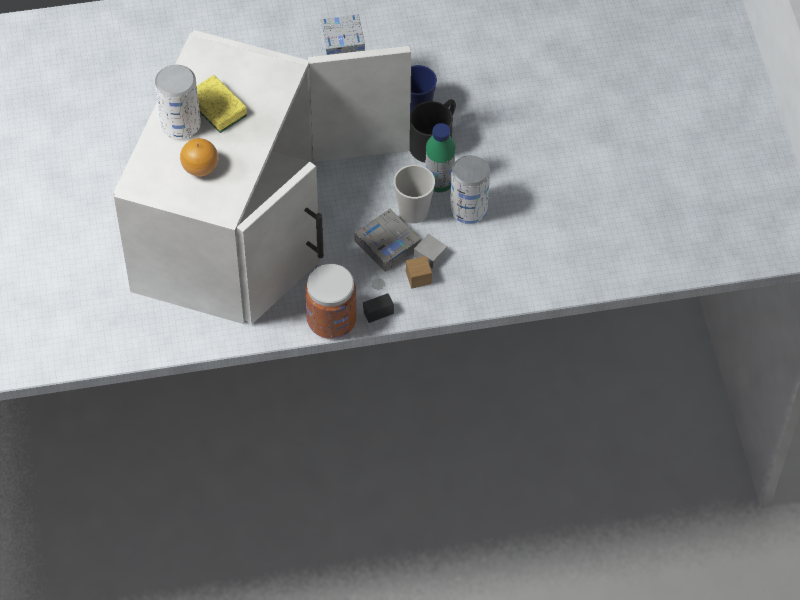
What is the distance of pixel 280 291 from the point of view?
3.870m

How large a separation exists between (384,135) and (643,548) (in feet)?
3.754

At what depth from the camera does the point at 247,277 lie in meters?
3.732

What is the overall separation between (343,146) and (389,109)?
0.407ft

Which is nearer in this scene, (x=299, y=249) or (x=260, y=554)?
(x=299, y=249)

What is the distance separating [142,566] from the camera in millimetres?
4600

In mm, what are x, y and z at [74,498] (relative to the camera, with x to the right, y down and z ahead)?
(-674, 411, 4682)

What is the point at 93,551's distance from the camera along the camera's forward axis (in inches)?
181.80

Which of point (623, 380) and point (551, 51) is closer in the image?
point (551, 51)

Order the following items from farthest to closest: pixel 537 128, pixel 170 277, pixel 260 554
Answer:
pixel 260 554 → pixel 537 128 → pixel 170 277

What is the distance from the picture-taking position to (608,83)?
414.4 cm

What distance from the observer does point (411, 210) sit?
393.1cm

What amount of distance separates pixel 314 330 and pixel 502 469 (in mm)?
1004

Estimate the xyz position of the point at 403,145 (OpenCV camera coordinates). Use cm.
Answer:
(0.6, -27.6, 403.9)

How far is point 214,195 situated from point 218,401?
1.219 m

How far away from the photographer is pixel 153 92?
412.6 cm

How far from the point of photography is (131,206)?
144.09 inches
